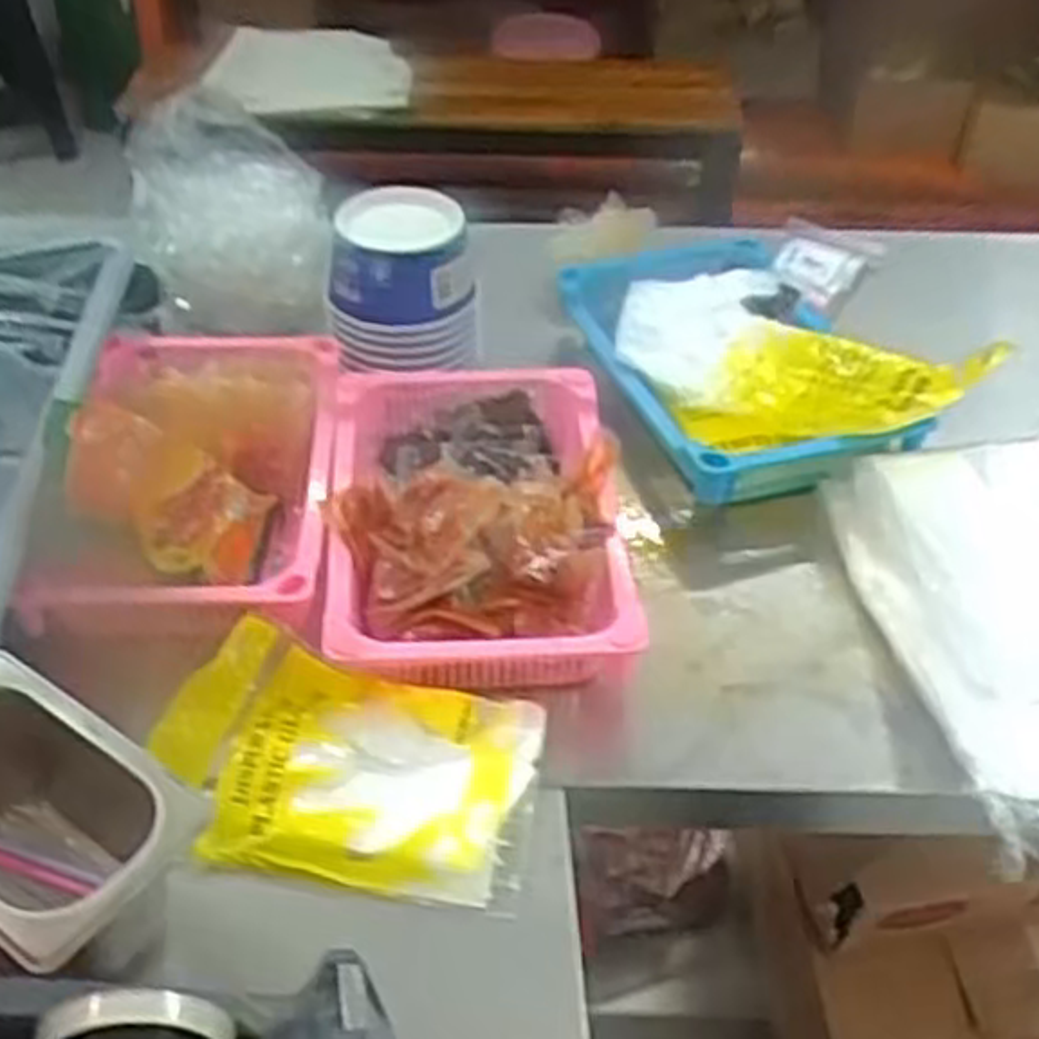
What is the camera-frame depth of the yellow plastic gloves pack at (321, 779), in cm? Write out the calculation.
Opposite edges: (152, 732), (512, 846)
Real size across the view ≈ 21.4 cm
Size in the image = sqrt((512 - 152)^2 + (846 - 732)^2) = 378 px
Focal length ≈ 1270 px
Depth = focal length * real size / size in the image = 1270 * 21.4 / 378 = 71.9 cm
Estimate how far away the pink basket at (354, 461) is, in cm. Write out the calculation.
Opposite edges: (319, 628), (649, 628)
Real size across the view ≈ 22.6 cm
Size in the image = 649 - 319 = 330 px
Depth = focal length * real size / size in the image = 1270 * 22.6 / 330 = 87.0 cm
